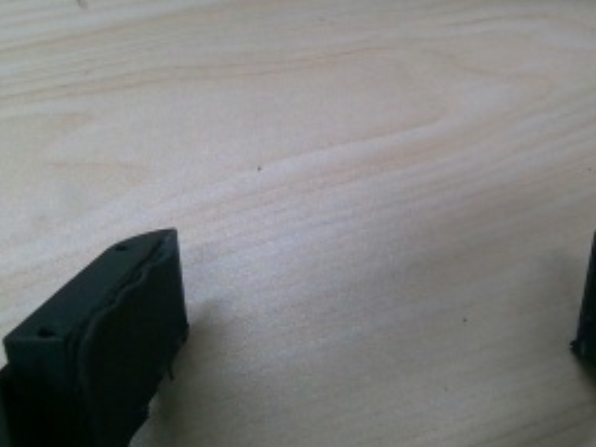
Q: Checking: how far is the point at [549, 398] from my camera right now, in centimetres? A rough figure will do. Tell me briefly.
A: Relative to the camera, the point at [549, 398] sits at a depth of 9 cm.
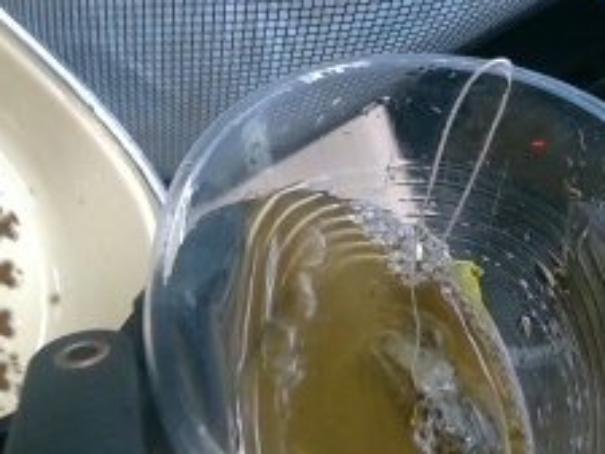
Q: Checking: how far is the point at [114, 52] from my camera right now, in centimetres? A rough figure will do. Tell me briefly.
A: Relative to the camera, the point at [114, 52] sits at a depth of 23 cm.
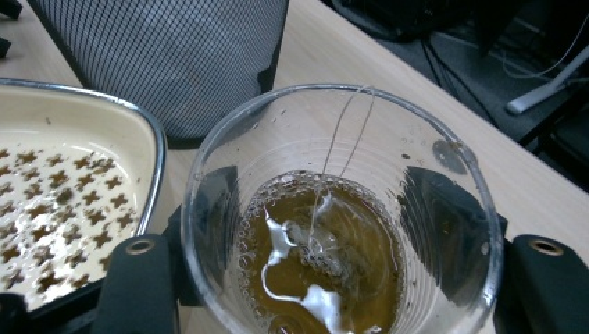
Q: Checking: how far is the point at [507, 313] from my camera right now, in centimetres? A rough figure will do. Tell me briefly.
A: Relative to the camera, the point at [507, 313] sits at a depth of 7 cm.
